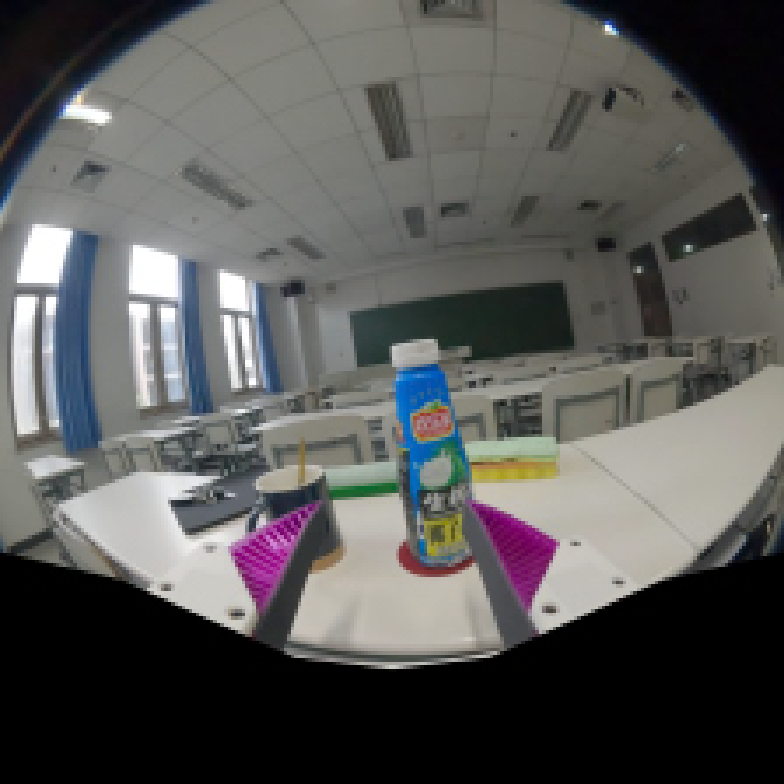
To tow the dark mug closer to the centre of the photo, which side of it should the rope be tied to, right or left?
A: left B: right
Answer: B
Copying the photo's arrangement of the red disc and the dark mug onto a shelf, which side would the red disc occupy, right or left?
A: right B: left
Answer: A
